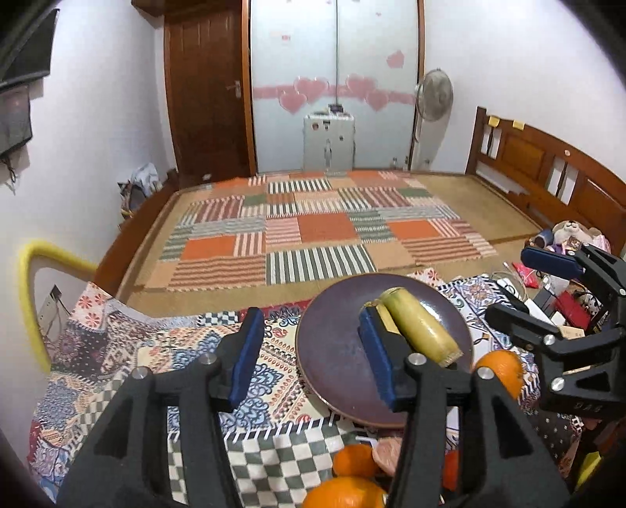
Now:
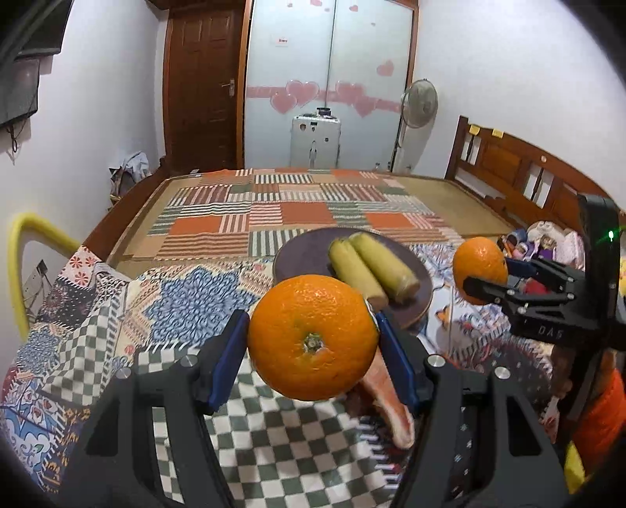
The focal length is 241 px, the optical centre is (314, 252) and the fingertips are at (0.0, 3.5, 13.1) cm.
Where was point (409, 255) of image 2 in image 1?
[448, 307]
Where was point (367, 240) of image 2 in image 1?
[404, 299]
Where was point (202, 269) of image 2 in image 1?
[215, 336]
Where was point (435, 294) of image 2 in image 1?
[475, 350]
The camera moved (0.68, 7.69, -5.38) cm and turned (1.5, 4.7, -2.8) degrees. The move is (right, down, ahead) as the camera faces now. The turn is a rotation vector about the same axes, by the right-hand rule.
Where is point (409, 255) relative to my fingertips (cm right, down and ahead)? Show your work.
In image 1: (448, 307)
Lens distortion: too large to triangulate
Depth ≈ 31.8 cm
Right of the camera ≈ 13.2 cm
Down from the camera ≈ 0.5 cm
From the fingertips = (right, down, depth) - fingertips = (13.2, 0.5, 31.8) - (0.0, 3.5, 13.1) = (13.2, -3.0, 18.7) cm
Between the fingers? no
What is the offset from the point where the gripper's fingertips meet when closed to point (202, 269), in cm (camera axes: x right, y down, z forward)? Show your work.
In image 1: (215, 336)
Lens distortion: too large to triangulate
Depth ≈ 29.9 cm
Right of the camera ≈ -15.0 cm
Down from the camera ≈ 2.4 cm
From the fingertips = (right, down, depth) - fingertips = (-15.0, 2.4, 29.9) - (0.0, 3.5, 13.1) = (-15.0, -1.1, 16.8) cm
Between the fingers? no
